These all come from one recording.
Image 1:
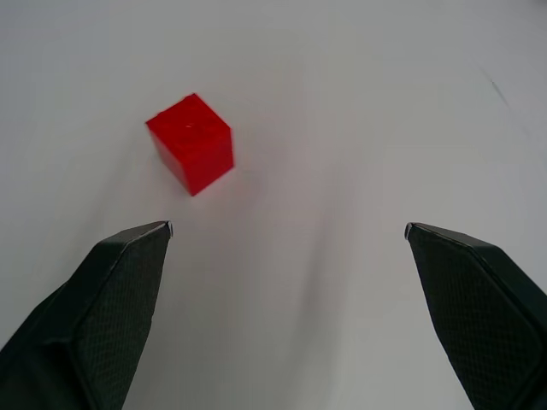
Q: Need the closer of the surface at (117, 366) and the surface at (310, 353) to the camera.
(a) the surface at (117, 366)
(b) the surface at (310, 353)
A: a
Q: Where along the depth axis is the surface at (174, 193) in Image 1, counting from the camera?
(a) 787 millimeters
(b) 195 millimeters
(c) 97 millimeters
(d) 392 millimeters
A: b
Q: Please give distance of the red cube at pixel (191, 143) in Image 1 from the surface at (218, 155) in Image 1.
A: 18 millimeters
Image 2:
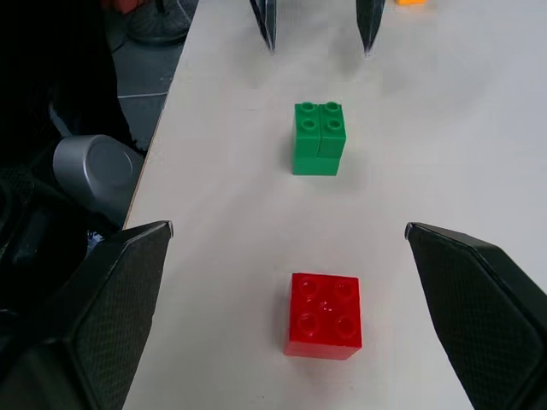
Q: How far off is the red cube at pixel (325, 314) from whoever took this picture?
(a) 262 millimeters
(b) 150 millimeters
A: b
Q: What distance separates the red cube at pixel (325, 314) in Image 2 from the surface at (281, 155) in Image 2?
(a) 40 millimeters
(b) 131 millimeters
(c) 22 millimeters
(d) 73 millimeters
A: b
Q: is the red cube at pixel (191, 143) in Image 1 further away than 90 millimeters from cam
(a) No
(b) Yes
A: b
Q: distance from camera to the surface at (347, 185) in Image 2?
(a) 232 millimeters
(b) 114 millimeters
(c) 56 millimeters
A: a
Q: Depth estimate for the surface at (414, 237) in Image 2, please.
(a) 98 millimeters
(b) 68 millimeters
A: a
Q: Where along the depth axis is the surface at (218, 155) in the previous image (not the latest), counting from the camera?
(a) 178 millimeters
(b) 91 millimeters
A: a
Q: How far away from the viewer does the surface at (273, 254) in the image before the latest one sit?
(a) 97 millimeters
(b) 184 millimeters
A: b
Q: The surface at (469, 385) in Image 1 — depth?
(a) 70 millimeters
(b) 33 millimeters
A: a
